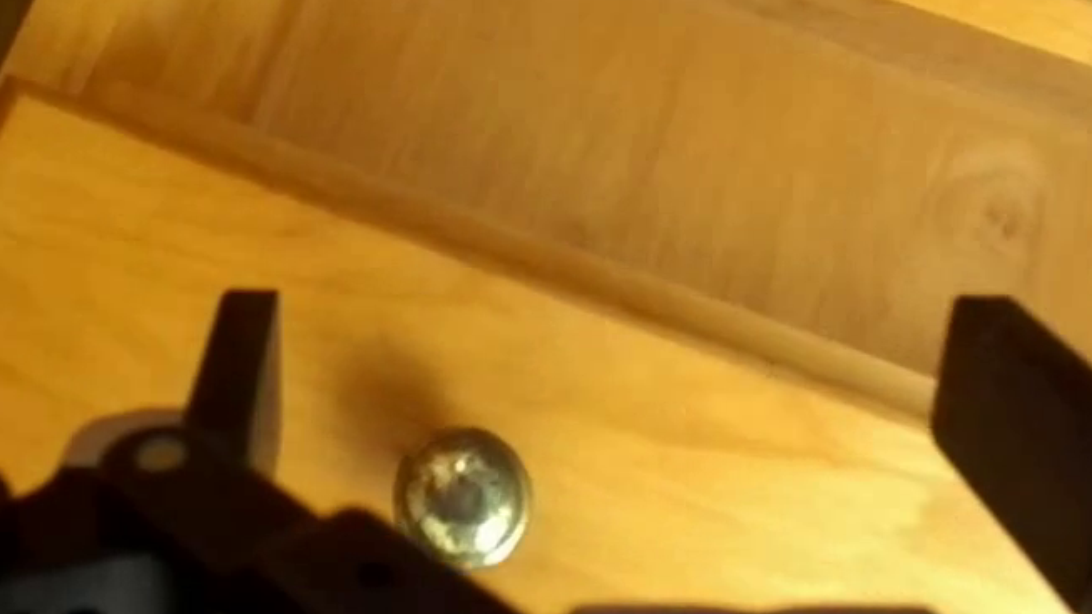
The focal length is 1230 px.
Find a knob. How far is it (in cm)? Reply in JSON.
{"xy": [464, 499], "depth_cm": 18.8}
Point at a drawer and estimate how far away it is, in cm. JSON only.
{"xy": [566, 385], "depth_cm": 20.8}
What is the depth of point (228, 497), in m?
0.109
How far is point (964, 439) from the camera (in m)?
0.154
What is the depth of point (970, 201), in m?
0.377
